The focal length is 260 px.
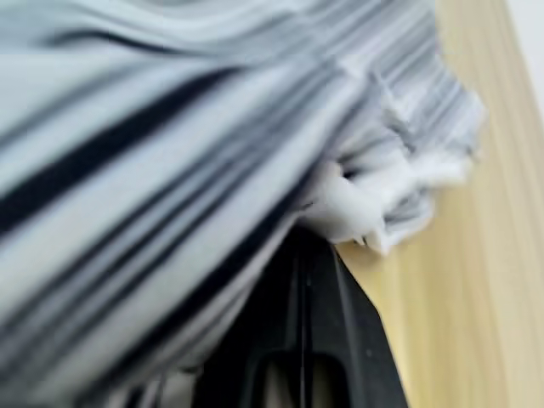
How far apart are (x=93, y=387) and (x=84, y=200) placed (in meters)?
0.04

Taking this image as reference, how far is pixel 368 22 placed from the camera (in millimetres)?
156

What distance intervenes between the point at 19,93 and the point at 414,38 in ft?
0.71

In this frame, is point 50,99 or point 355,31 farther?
point 355,31

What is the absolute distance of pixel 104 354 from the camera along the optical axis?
0.06 metres

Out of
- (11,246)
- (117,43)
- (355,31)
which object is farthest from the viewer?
(355,31)

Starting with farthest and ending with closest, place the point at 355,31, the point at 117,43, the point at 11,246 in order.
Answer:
the point at 355,31
the point at 117,43
the point at 11,246

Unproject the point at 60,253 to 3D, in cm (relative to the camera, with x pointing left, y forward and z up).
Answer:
(5.1, 6.0, -0.8)

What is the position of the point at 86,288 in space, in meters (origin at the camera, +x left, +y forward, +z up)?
(0.045, 0.061, -0.016)

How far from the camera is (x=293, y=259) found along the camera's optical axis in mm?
69

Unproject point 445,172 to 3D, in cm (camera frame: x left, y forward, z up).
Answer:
(-10.6, 16.3, 2.9)

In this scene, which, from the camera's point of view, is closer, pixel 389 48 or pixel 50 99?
pixel 50 99

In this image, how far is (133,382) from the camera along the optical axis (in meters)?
0.07

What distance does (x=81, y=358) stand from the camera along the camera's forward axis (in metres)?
0.06

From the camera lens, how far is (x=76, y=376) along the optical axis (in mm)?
60

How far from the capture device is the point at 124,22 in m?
0.08

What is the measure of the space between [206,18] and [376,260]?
0.13 m

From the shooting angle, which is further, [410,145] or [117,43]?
[410,145]

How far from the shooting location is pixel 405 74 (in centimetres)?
17.0

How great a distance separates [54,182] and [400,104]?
6.85 inches

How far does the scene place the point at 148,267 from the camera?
0.221 feet

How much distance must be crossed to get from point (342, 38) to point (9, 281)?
167 mm

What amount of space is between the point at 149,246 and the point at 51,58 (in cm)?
5.5
